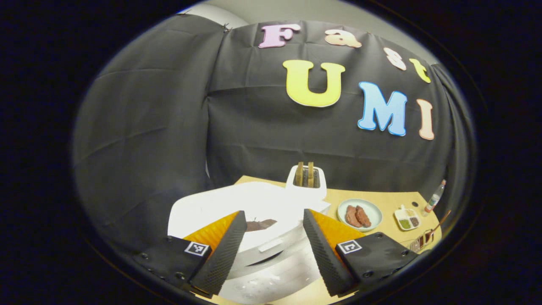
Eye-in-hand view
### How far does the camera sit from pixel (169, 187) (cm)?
66.4 centimeters

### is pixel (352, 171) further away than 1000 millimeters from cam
No

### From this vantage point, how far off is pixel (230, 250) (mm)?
81 millimeters

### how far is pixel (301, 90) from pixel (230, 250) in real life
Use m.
0.772 meters

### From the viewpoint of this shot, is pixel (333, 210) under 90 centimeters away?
Yes

